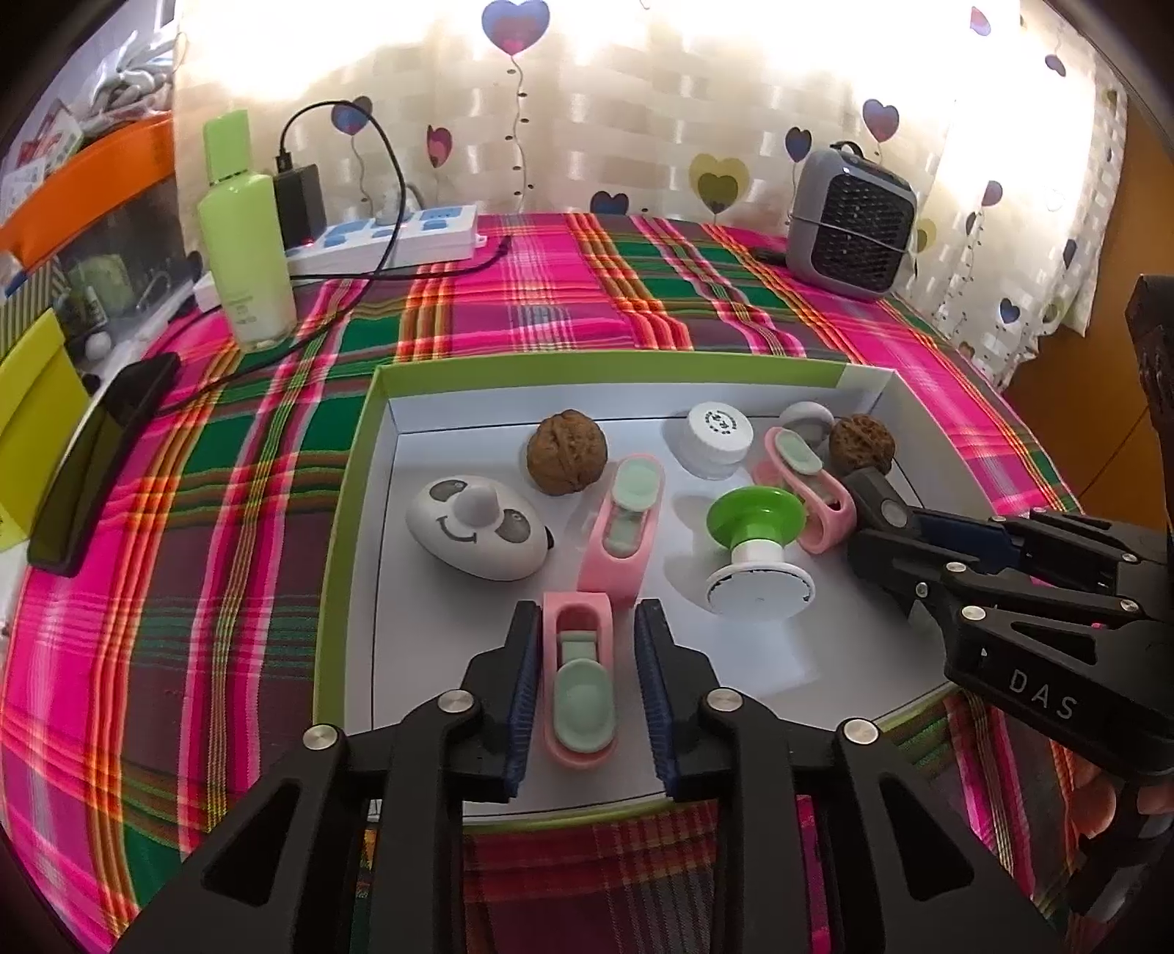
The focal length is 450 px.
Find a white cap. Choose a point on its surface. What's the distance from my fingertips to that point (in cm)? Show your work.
Where the fingertips would meet: at (585, 616), depth ≈ 13.1 cm
White cap: at (719, 435), depth ≈ 16.2 cm
Ahead = object depth − fingertip depth = 16.2 − 13.1 = 3.1 cm
Right of the fingertips ≈ 5.0 cm
Down from the fingertips ≈ -5.8 cm
Total distance = √(ahead² + right² + down²) = √(3.1² + 5.0² + (-5.8)²) = 8.3 cm
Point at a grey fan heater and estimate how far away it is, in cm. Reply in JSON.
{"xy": [853, 213], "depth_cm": 26.9}
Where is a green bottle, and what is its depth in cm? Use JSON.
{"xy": [258, 286], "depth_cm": 18.7}
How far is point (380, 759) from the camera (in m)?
0.065
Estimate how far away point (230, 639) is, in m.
0.113
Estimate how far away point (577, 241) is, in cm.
32.9
